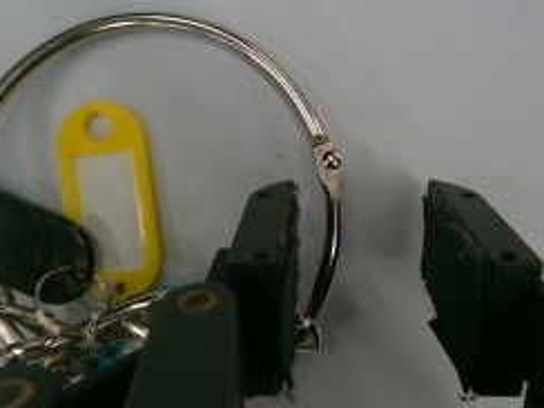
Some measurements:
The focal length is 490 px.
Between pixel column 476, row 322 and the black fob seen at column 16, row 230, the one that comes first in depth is pixel column 476, row 322.
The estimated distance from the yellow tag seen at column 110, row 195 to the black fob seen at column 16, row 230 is 2.3 cm.
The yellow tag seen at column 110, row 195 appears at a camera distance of 12.6 cm.
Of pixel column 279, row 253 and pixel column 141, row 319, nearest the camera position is pixel column 279, row 253.
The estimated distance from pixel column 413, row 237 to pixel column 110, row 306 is 7.3 cm.
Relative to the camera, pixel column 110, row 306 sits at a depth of 11.3 cm.
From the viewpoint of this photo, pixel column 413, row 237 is 11.9 cm away.
